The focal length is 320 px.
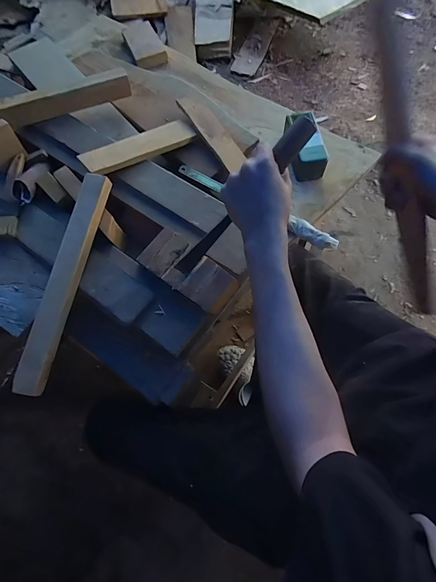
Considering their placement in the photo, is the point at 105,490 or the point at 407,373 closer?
the point at 407,373

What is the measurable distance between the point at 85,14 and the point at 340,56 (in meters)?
1.38

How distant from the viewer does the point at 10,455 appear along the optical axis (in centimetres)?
102.0

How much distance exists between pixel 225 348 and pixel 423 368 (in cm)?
73.0

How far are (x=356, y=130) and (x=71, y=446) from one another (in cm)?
184.5

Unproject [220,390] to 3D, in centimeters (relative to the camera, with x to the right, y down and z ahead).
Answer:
(0.9, 29.1, 93.7)

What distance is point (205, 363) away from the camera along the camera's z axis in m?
1.12

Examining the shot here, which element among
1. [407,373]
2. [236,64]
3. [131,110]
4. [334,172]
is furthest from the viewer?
[236,64]

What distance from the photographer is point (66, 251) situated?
0.50m

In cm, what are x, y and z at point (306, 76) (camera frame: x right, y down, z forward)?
(49.6, -119.6, 178.2)

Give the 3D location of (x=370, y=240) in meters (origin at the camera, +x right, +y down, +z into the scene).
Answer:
(0.623, -0.208, 1.306)

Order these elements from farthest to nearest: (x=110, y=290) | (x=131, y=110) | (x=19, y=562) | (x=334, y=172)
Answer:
(x=19, y=562)
(x=131, y=110)
(x=334, y=172)
(x=110, y=290)

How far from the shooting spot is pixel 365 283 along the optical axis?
49.42 inches

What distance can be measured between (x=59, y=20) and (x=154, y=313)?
176.4 centimetres

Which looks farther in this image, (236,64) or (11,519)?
(236,64)

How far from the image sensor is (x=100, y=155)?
57.0cm

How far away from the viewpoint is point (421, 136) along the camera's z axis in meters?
0.42

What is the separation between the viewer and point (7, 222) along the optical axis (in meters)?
0.53

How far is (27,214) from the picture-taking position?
0.55m

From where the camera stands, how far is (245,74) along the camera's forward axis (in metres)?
1.74

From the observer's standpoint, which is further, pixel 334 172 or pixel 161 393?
pixel 334 172

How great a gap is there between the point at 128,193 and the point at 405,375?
1.718ft

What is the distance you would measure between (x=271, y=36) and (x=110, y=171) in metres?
1.93
